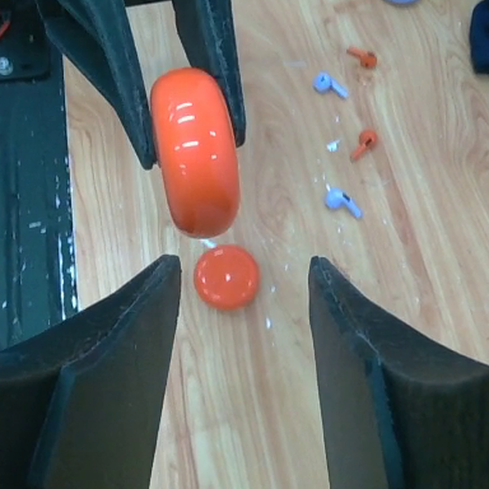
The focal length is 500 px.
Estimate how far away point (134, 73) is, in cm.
14.2
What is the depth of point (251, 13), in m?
0.49
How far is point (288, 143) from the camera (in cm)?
43.8
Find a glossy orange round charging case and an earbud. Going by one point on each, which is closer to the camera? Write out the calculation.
Glossy orange round charging case: at (196, 153), depth ≈ 12.3 cm
Earbud: at (335, 198), depth ≈ 40.9 cm
Compare the depths: 12.3 < 40.9
Closer: glossy orange round charging case
